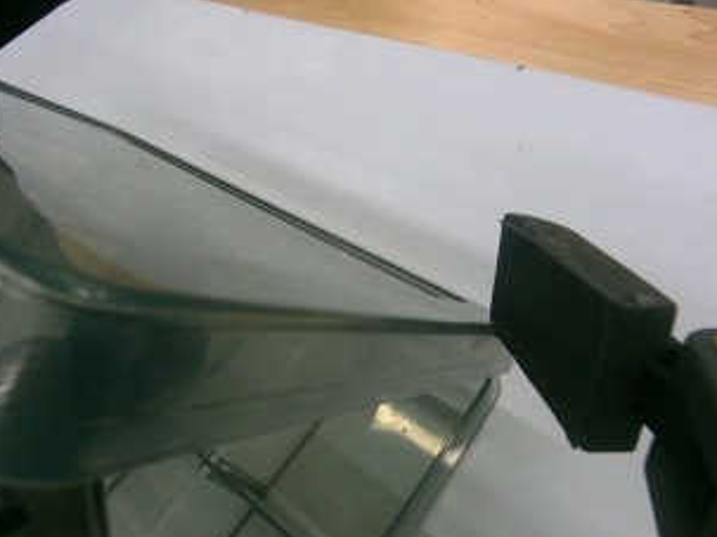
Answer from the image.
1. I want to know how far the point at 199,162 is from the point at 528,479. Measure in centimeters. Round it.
22
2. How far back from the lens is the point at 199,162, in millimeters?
274
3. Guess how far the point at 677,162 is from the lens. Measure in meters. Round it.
0.22
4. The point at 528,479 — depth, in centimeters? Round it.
16
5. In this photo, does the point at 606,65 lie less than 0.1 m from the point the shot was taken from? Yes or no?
no
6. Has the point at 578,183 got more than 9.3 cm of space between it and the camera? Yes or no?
yes
